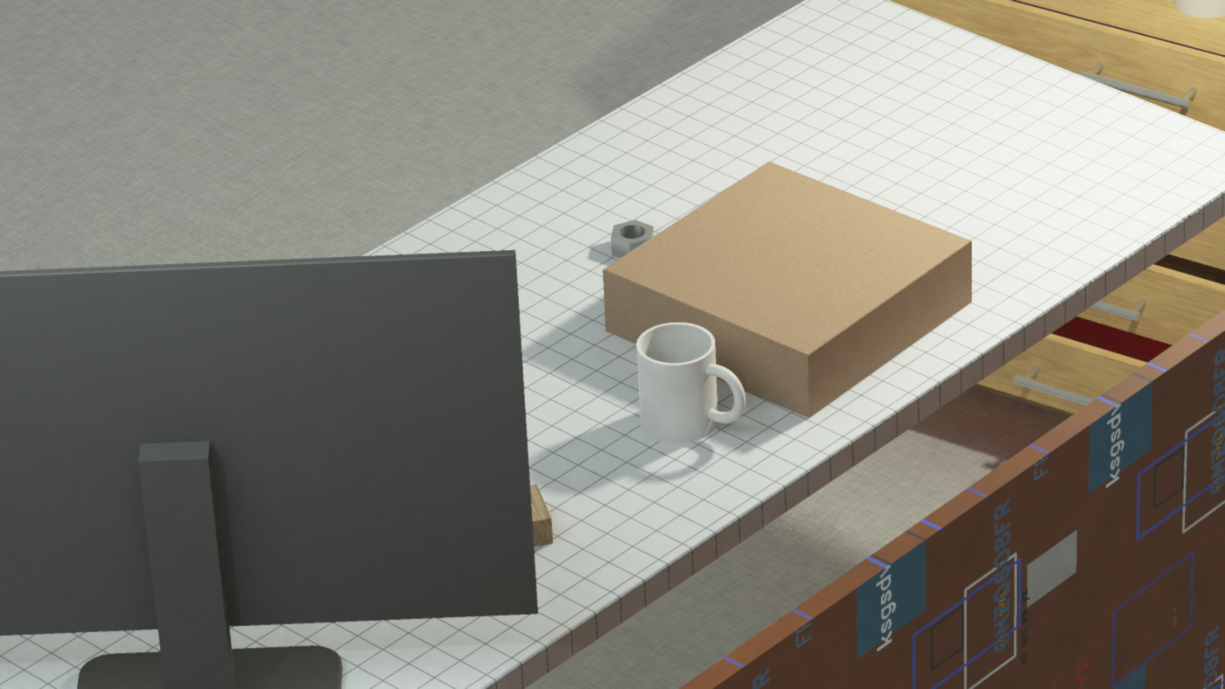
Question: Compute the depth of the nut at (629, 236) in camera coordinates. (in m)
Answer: 4.46 m

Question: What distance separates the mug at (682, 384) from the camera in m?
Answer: 4.14 m

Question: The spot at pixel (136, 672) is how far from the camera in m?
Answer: 3.91 m

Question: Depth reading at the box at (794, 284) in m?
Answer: 4.26 m

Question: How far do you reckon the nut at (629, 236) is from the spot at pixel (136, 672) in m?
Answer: 0.79 m

